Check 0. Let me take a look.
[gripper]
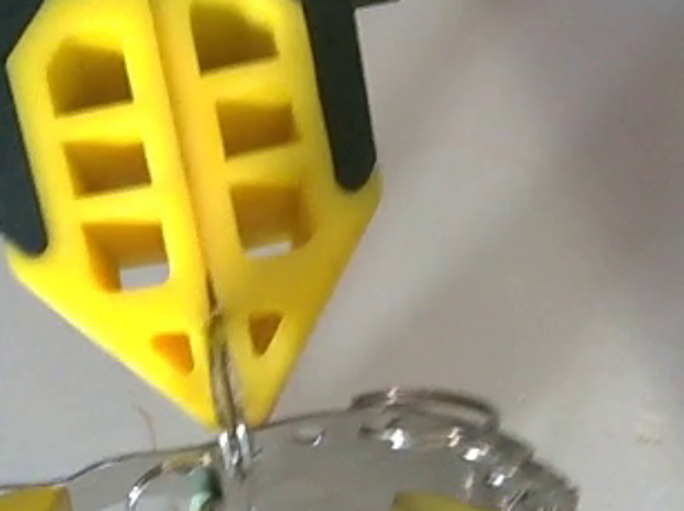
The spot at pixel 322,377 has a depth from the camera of thirty-one centimetres.
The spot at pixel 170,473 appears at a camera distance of twenty-eight centimetres.
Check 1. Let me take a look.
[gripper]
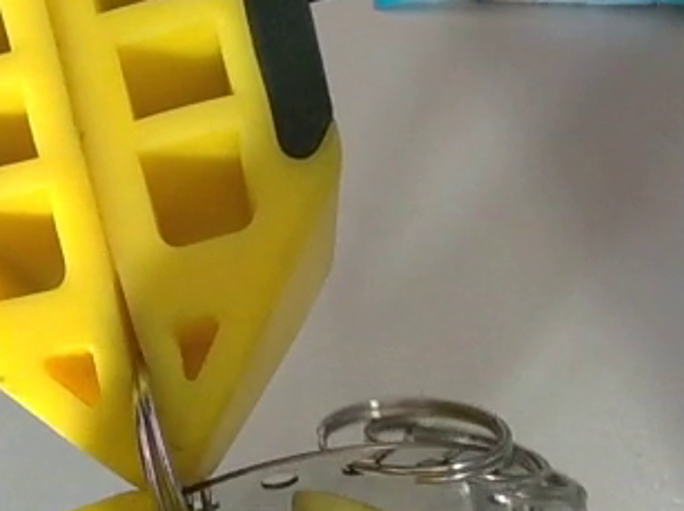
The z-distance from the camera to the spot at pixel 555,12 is forty-three centimetres.
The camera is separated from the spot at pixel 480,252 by thirty-four centimetres.
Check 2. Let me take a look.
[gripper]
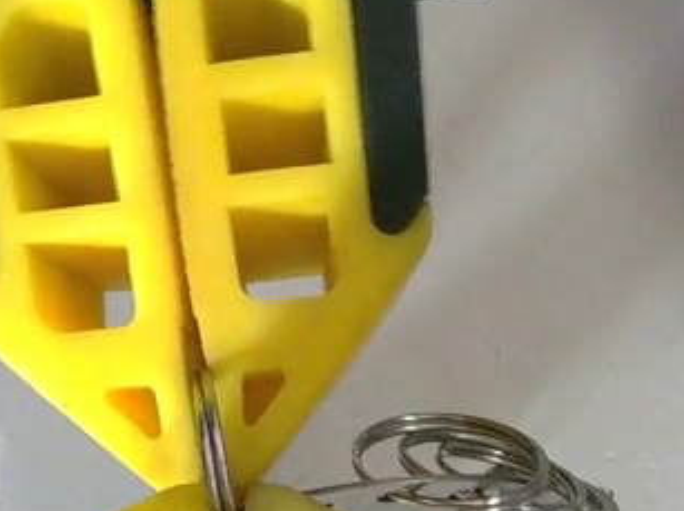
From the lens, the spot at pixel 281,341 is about nine centimetres away.
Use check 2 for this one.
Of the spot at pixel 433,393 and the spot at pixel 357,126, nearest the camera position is the spot at pixel 357,126.
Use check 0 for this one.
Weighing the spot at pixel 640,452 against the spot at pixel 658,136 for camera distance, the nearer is the spot at pixel 640,452.
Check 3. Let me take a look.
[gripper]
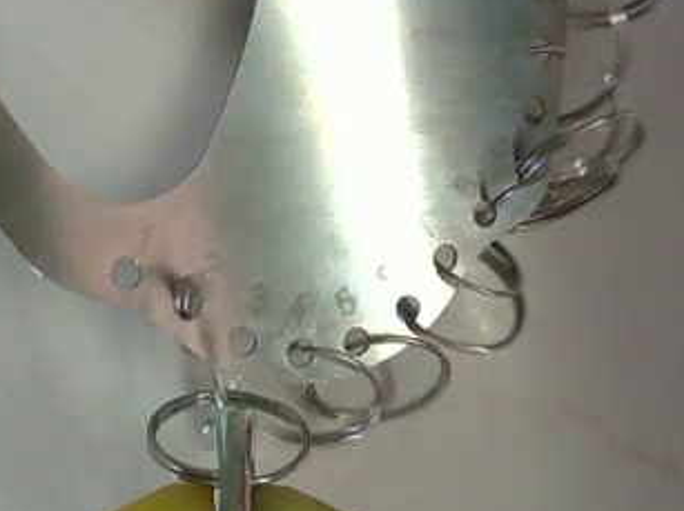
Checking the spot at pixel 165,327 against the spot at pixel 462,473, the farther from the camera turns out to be the spot at pixel 462,473.
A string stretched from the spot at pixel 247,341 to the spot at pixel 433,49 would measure five centimetres.
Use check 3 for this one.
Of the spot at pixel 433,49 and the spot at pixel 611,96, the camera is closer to the spot at pixel 433,49.
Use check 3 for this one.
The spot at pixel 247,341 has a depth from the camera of thirteen centimetres.
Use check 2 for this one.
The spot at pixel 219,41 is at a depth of nine centimetres.
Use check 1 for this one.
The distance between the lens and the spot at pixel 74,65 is eight centimetres.
